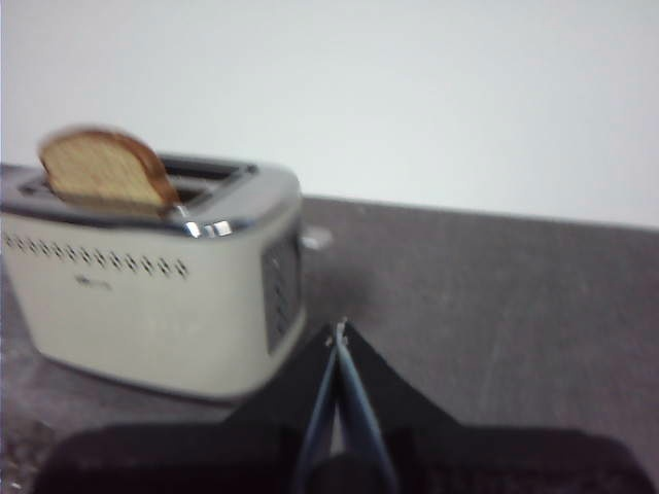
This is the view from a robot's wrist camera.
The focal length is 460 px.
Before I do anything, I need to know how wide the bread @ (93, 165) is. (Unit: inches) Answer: Approx. 2.1 inches
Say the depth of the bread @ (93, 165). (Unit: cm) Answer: Approx. 34.6 centimetres
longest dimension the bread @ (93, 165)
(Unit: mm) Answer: Approx. 97 millimetres
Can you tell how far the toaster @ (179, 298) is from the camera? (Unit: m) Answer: Approx. 0.342 metres
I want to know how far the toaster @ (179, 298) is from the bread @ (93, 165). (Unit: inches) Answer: Approx. 4.7 inches
